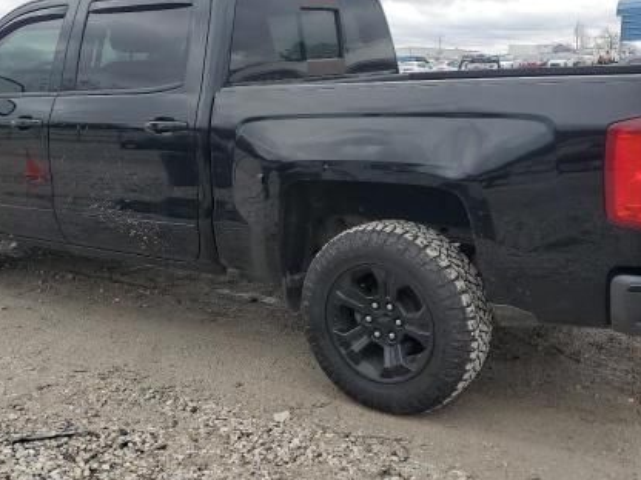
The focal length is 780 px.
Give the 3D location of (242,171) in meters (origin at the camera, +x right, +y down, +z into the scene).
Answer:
(-0.36, -0.32, 3.59)

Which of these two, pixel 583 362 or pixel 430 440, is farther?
pixel 583 362

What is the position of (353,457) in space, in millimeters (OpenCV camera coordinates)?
(128, 847, 3071)

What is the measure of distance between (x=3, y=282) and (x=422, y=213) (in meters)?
3.37

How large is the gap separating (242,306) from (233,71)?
1.67 meters

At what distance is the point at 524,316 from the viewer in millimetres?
3173

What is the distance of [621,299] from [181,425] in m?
1.84

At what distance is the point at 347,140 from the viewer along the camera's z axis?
324 centimetres

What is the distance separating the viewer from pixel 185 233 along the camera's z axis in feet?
12.8

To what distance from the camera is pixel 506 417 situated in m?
3.42

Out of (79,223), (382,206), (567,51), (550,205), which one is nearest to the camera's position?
(550,205)

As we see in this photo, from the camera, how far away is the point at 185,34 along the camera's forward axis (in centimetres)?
388

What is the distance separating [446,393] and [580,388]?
0.87 meters

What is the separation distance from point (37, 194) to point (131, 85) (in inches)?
36.5

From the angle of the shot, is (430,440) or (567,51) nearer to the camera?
(430,440)

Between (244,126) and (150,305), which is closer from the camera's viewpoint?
(244,126)

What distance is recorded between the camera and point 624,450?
3.14 metres

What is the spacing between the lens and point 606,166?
2733mm

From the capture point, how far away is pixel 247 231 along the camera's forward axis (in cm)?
368

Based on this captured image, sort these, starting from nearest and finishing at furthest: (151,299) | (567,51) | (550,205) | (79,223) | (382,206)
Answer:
1. (550,205)
2. (382,206)
3. (79,223)
4. (151,299)
5. (567,51)

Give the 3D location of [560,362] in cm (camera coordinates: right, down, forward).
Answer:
(121, 62, 399)

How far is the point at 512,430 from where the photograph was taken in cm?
331

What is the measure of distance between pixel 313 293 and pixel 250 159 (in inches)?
26.7
